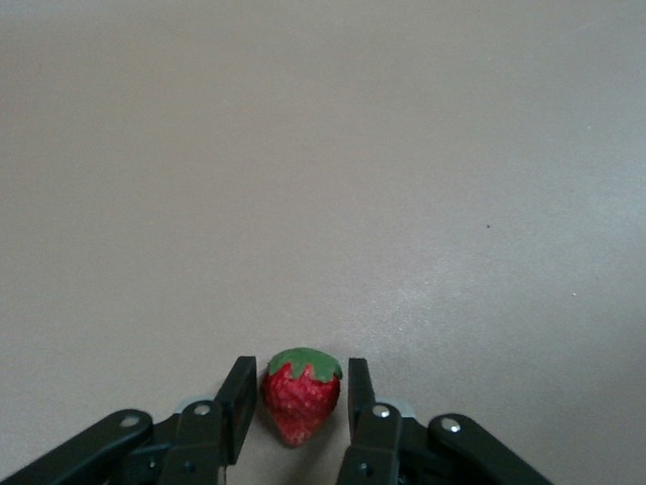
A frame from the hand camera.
Q: Ignore everything else; how wide is the strawberry at (300, 392) (mm)? Roughly is fine.
A: 29
Q: distance from camera to the strawberry at (300, 392) (mm)? Roughly is fine.
A: 141
